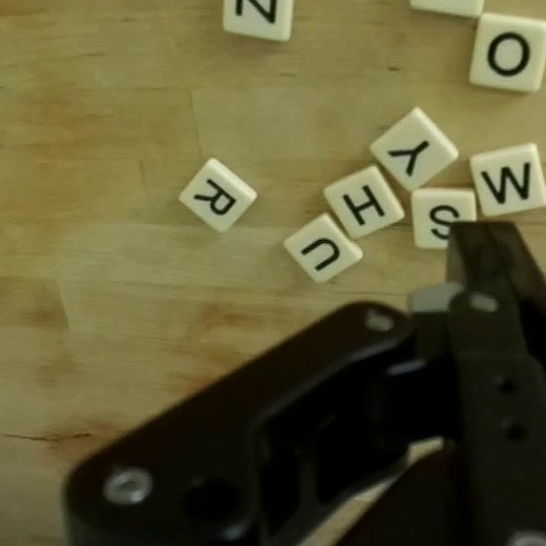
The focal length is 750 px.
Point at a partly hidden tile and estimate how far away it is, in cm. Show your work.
Position in the image: (326, 253)
Edges: (304, 227), (342, 271)
Size in pixels = √((342 - 304)² + (271 - 227)²) = 58 px
True size ≈ 1.8 cm
Depth = focal length · true size / size in pixels = 750 · 1.8 / 58 = 23.3 cm
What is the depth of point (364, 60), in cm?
20.8
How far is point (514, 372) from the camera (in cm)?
10.0
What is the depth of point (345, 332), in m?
0.116
